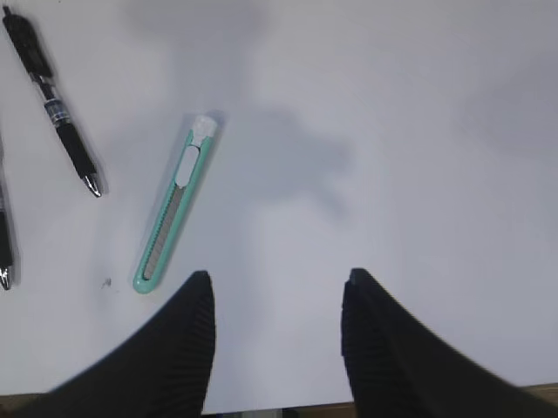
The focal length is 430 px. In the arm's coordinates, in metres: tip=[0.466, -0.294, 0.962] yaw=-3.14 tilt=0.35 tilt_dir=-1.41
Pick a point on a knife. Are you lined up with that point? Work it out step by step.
Knife: pixel (172, 225)
Going straight down, the gripper lands at: (286, 208)
Gap right in the picture ≈ -0.076 m
Gap up in the picture ≈ -0.012 m
Picture right, in the arm's axes = (cos(yaw), sin(yaw)) = (cos(-3.14), sin(-3.14)) = (-1.000, -0.002)
Picture up, in the arm's axes = (-sin(yaw), cos(yaw)) = (0.002, -1.000)
Move = gap right × picture right + gap up × picture up = -0.076 × (-1.000, -0.002) + (-0.012) × (0.002, -1.000) = (0.076, 0.012) m
Goal = tip + move = (0.466, -0.294) + (0.076, 0.012) = (0.542, -0.282) m
Distance to move = √(0.076² + 0.012²) = 0.077 m
Lined up (within 0.02 m)? 0.077 ≥ 0.02, so no
